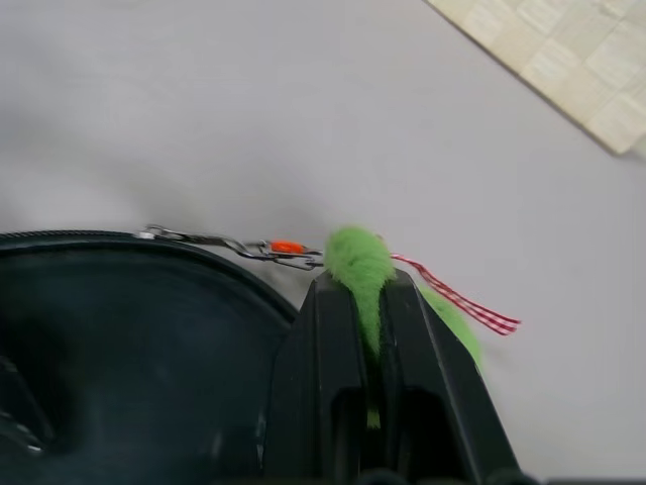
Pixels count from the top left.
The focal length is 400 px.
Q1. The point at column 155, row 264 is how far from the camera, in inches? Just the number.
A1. 5.1

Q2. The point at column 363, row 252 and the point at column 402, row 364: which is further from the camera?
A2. point at column 363, row 252

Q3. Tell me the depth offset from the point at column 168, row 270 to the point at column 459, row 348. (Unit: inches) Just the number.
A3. -2.3

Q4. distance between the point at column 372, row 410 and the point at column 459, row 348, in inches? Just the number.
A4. 0.7

